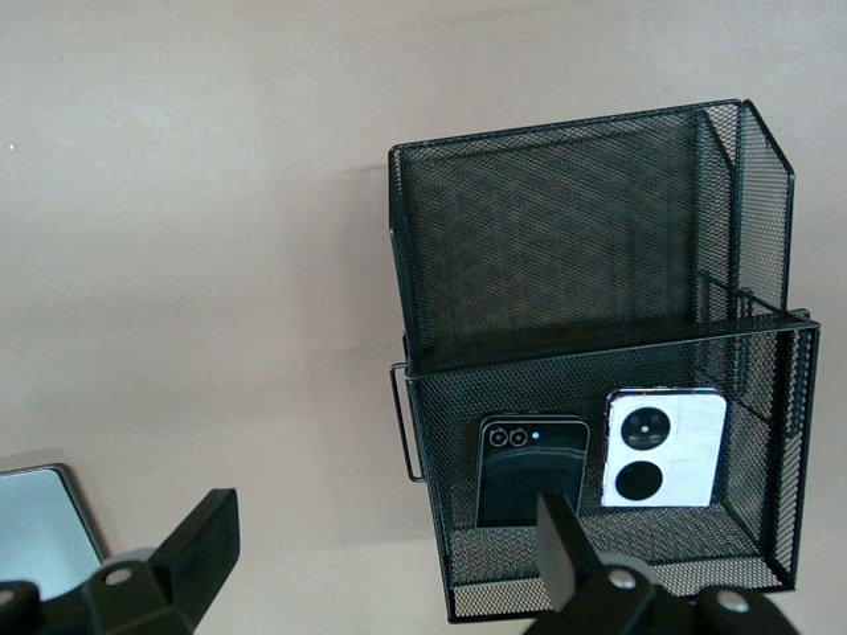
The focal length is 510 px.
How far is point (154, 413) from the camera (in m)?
0.490
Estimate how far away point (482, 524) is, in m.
0.356
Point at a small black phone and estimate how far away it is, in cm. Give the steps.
Pixel: (531, 453)
Endpoints: (478, 469), (583, 473)
Apparent size = √((583 - 478)² + (473 - 469)²) = 105 px
True size ≈ 7.0 cm
Distance from the camera = focal length × true size / apparent size = 510 × 7.0 / 105 = 34.0 cm
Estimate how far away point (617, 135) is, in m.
0.413
